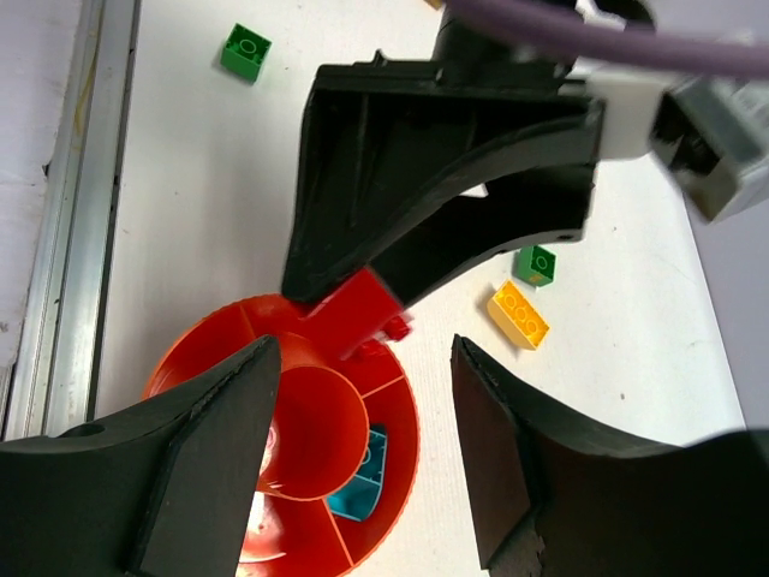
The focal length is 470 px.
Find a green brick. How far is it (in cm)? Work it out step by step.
Position in the image: (244, 51)
Edge pixels: (225, 43), (262, 61)
Apparent size = sqrt((262 - 225)^2 + (61 - 43)^2) = 41 px
True size: about 3.2 cm
Distance = focal length * true size / apparent size = 470 * 3.2 / 41 = 36.7 cm
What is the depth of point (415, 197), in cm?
15.9
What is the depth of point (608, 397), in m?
0.485
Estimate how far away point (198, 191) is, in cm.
35.4
